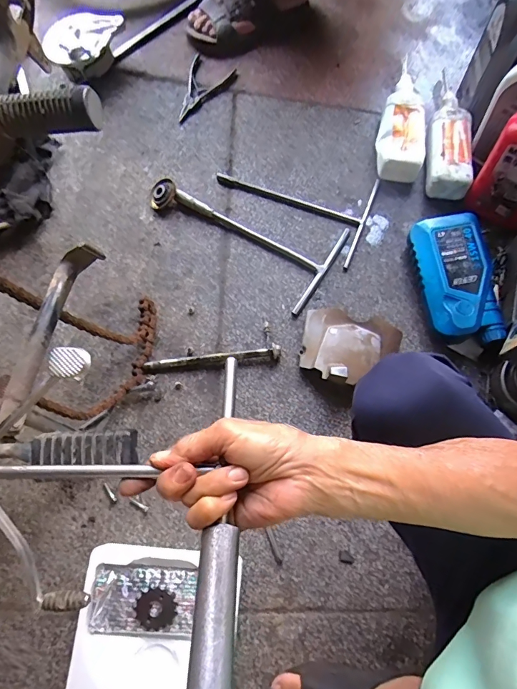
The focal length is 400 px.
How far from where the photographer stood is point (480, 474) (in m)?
0.27

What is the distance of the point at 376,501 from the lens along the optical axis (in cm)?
26.2

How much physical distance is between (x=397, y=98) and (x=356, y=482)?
82.6 cm

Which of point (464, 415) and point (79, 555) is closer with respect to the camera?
point (464, 415)

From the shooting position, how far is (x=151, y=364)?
2.292ft

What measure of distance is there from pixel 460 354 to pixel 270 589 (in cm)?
50.9

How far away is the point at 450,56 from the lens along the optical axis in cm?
95.1

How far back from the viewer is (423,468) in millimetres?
270

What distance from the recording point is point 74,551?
2.013 ft

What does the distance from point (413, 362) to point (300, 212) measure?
0.54 meters

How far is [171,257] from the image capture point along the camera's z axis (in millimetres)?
788

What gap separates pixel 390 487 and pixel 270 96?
2.952 ft

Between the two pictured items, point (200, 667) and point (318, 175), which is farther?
point (318, 175)

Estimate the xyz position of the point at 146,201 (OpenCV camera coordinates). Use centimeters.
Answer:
(-21.5, -27.3, 83.8)

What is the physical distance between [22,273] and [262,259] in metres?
0.45

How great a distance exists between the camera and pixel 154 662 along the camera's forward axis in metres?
0.54

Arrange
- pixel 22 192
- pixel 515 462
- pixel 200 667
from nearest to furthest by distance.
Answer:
pixel 200 667 → pixel 515 462 → pixel 22 192

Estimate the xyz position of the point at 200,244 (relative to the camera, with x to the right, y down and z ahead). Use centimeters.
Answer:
(-10.7, -18.4, 79.7)

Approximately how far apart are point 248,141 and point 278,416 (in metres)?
0.57

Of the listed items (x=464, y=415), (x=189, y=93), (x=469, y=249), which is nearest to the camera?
(x=464, y=415)

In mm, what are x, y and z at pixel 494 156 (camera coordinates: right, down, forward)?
(385, -301, 678)

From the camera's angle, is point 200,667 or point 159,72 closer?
point 200,667

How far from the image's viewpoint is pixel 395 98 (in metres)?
0.83
